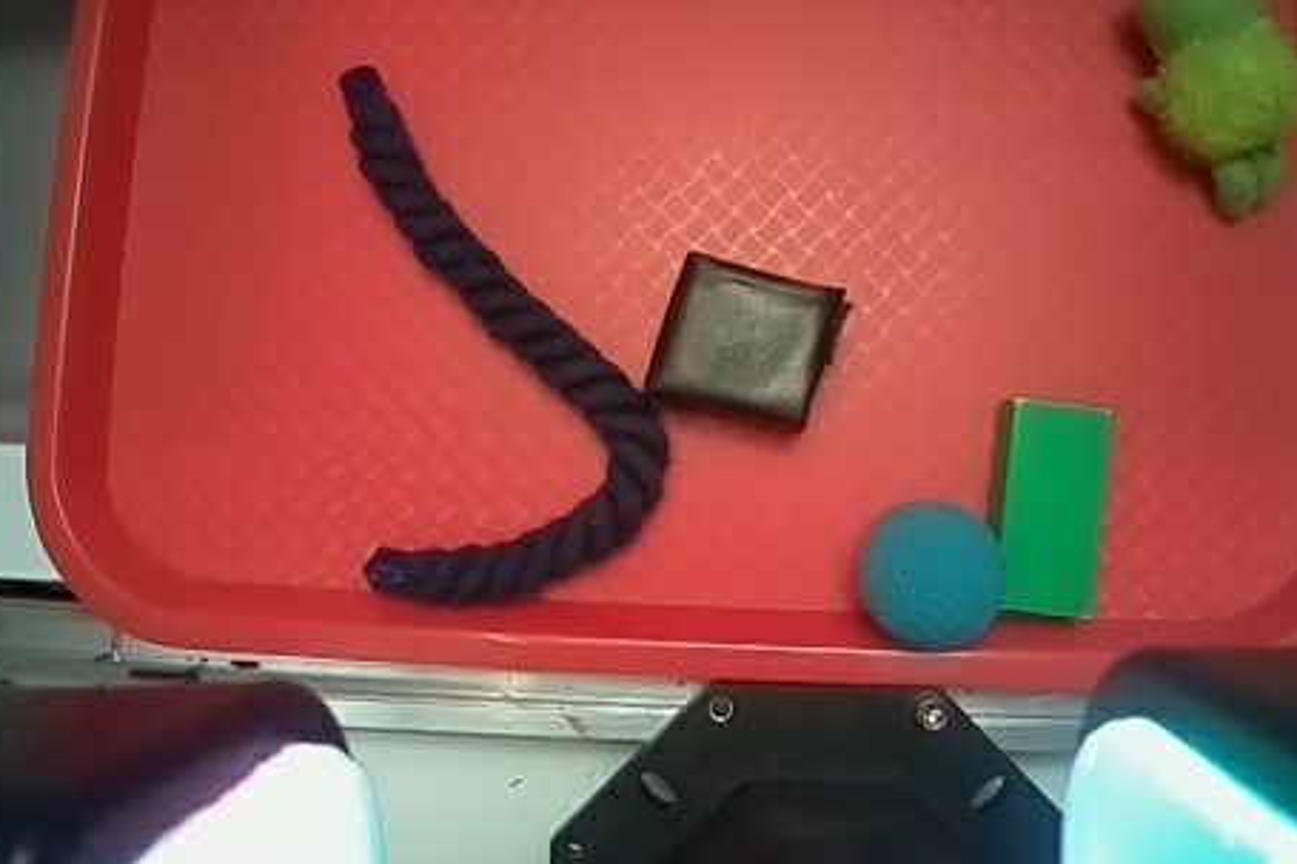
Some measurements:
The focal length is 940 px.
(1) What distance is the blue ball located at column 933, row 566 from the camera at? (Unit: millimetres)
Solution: 249 millimetres
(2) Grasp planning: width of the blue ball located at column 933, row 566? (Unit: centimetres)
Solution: 3.9 centimetres
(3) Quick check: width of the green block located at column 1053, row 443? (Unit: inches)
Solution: 1.2 inches
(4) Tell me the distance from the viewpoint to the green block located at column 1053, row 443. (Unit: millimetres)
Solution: 267 millimetres
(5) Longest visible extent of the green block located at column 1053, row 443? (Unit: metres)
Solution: 0.059 metres
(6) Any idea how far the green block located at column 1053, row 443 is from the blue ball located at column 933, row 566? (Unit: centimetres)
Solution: 5.4 centimetres
